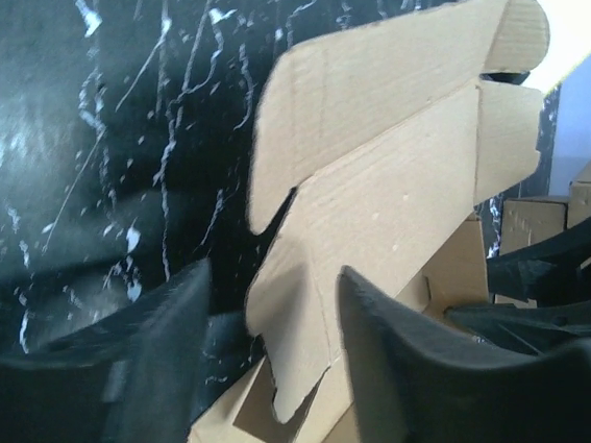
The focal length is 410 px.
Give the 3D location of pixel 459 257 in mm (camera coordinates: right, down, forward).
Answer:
(121, 27, 308)

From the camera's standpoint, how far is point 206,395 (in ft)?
0.652

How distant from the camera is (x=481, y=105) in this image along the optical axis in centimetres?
25.0

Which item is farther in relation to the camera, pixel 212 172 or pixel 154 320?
pixel 212 172

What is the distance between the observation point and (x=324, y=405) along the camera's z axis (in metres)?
0.270

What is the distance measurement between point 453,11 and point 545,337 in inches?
9.12

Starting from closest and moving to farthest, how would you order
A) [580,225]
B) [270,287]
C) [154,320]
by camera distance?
[154,320]
[270,287]
[580,225]

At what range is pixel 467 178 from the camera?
26.8 cm

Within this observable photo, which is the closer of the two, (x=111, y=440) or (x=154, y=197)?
(x=111, y=440)

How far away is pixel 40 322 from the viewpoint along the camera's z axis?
141mm

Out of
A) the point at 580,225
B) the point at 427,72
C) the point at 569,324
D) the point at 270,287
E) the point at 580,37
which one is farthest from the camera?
the point at 580,37

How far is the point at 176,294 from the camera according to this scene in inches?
4.25

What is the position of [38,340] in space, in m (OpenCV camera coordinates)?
(-0.093, 0.043, 0.141)

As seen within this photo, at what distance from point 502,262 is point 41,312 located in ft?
1.057

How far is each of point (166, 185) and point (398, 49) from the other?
10.9cm

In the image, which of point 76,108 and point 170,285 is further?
point 76,108

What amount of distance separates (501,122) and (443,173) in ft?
0.221

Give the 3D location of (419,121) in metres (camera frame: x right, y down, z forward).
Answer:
(0.059, -0.048, 0.197)

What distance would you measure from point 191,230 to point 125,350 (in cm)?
11.6

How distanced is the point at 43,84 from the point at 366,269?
148 millimetres

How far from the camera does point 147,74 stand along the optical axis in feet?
0.531

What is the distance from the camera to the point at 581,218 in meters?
0.442

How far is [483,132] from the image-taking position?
0.263m
